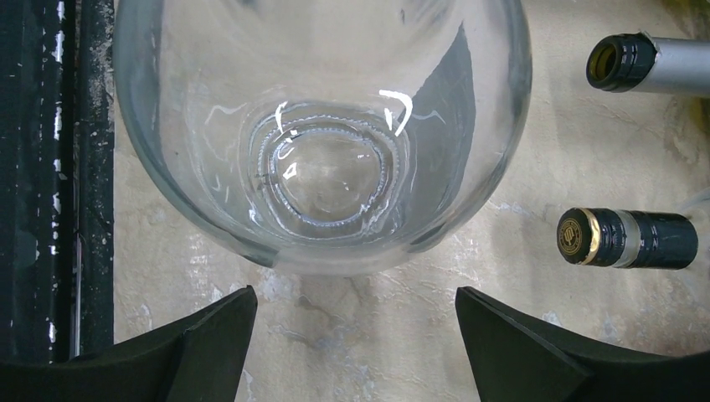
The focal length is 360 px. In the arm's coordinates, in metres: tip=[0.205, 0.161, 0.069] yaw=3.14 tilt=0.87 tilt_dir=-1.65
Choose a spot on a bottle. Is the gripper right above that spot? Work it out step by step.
Bottle: at (640, 63)
Where the gripper would land: (345, 282)
Offset right in the picture: about 0.144 m
Offset up in the picture: about 0.110 m
Picture right, in the arm's axes = (cos(yaw), sin(yaw)) = (cos(3.14), sin(3.14)) = (-1.000, 0.002)
Picture up, in the arm's axes = (-sin(yaw), cos(yaw)) = (-0.002, -1.000)
Move = offset right * picture right + offset up * picture up = 0.144 * (-1.000, 0.002) + 0.110 * (-0.002, -1.000) = (-0.144, -0.110) m
Target = tip + move = (0.205, 0.161) + (-0.144, -0.110) = (0.061, 0.051) m
Distance to move = sqrt((-0.144)^2 + (-0.110)^2) = 0.181 m
Lined up (within 0.02 m)? 0.181 >= 0.02, so no
